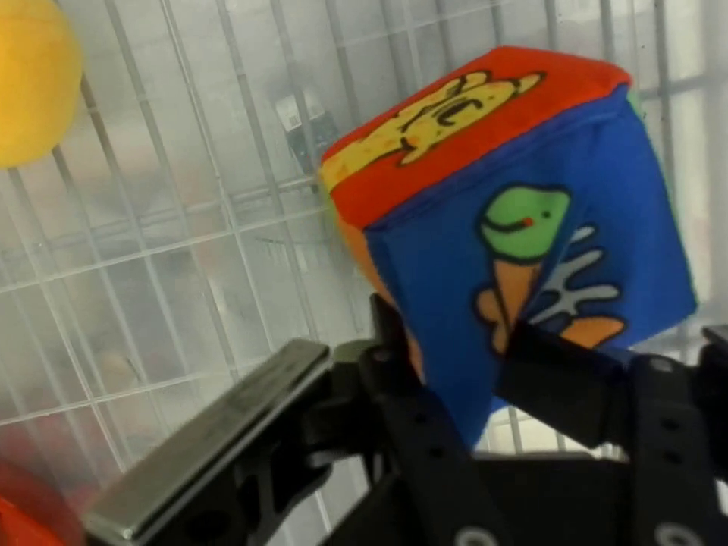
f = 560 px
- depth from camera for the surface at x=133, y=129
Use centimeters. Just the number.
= 21.8
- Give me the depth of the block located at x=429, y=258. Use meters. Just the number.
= 0.119
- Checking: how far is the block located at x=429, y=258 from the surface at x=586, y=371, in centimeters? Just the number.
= 4.2
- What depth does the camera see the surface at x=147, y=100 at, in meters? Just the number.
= 0.215
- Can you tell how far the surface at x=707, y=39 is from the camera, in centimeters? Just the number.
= 21.7
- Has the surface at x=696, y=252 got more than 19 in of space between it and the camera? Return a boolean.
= false
